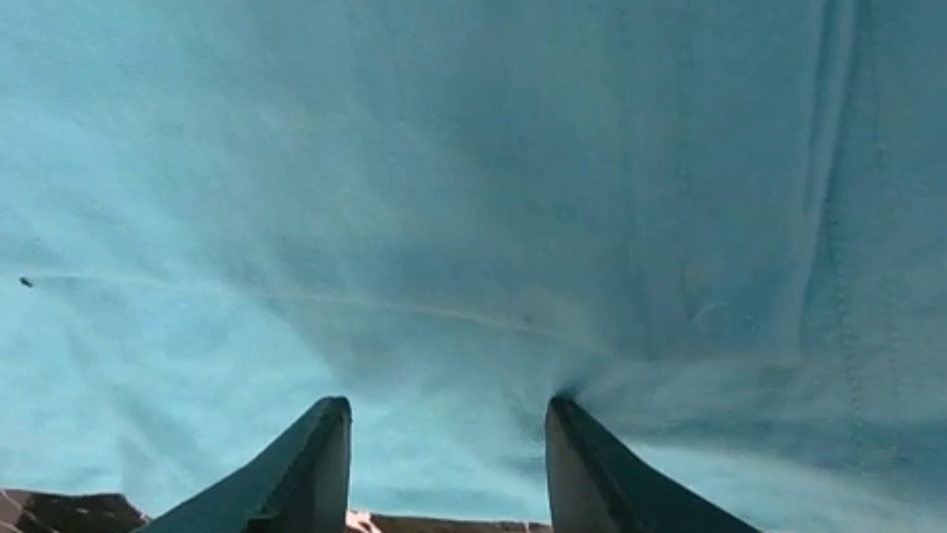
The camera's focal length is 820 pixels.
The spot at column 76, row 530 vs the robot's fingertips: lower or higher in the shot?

The spot at column 76, row 530 is lower in the shot.

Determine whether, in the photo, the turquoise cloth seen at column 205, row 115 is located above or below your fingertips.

In the photo, the turquoise cloth seen at column 205, row 115 is above the fingertips.

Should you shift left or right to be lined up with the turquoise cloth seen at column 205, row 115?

Going by the photo, left.

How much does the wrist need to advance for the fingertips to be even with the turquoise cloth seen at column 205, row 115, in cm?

I'd say 1.6 centimeters.

